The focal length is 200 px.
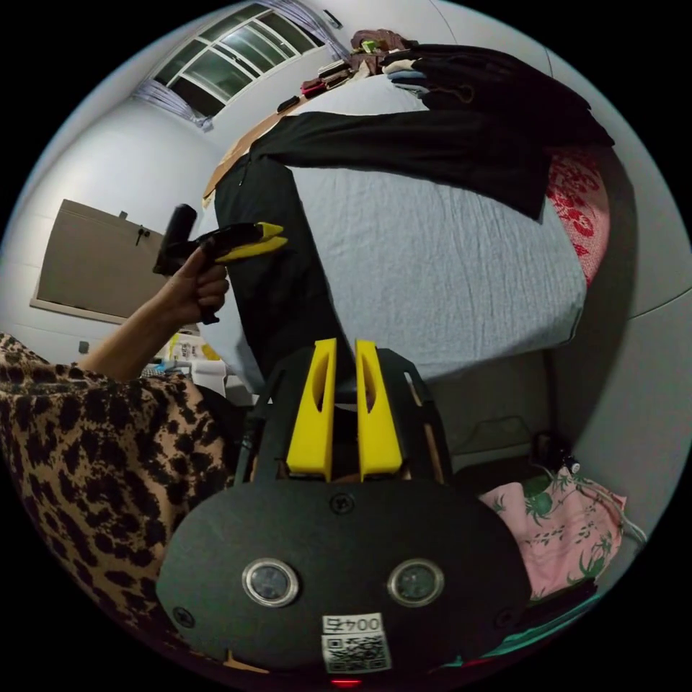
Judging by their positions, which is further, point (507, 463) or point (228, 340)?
point (507, 463)

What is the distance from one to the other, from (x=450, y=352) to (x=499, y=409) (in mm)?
889

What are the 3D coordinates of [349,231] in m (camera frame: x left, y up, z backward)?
(-0.002, 0.201, -0.302)

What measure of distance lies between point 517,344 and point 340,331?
0.237m

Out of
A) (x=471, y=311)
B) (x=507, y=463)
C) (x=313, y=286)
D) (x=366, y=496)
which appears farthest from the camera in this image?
(x=507, y=463)

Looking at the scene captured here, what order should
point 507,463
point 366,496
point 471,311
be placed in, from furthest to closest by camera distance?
point 507,463, point 471,311, point 366,496

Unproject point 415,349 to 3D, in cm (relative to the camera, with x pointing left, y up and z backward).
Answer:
(-8.4, 0.3, -24.6)

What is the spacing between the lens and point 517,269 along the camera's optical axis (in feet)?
0.635

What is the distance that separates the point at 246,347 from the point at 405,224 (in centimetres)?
36.0

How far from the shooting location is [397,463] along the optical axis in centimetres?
6.1

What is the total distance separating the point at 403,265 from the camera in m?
0.259

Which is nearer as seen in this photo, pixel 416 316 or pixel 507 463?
pixel 416 316

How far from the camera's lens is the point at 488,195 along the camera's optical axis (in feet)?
0.680

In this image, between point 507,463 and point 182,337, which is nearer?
point 507,463

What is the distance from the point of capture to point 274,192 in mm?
407

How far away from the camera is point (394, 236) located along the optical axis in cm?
26.8

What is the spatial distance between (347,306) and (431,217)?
0.187 meters

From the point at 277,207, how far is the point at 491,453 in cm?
127.7

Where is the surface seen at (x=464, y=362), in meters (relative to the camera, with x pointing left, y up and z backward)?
(-0.140, -0.012, -0.221)

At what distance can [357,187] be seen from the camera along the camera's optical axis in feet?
1.006

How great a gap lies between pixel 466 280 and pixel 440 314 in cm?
5.8

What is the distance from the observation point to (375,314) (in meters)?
0.271

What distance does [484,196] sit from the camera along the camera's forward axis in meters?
0.211
